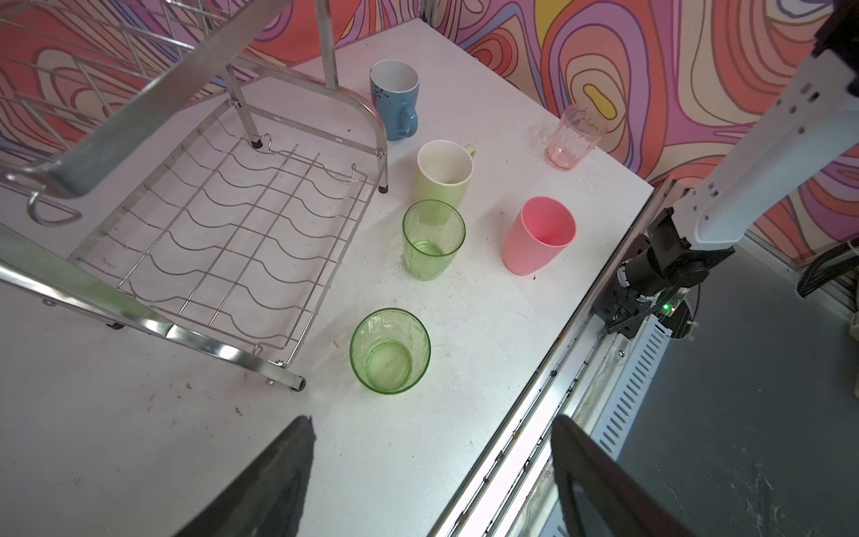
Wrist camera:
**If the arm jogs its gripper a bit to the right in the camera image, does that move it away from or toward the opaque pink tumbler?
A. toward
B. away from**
A.

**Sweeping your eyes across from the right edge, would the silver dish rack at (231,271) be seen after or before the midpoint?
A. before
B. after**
B.

